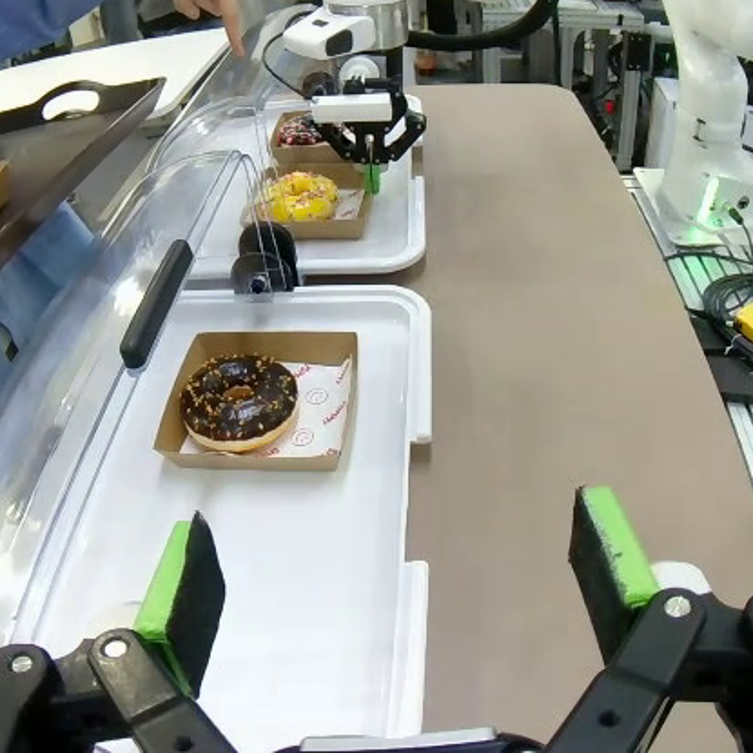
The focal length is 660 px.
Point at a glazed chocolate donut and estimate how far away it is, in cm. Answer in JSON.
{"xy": [236, 403], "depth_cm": 49.8}
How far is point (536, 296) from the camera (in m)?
0.608
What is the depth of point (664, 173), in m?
0.942
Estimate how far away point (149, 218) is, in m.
0.435
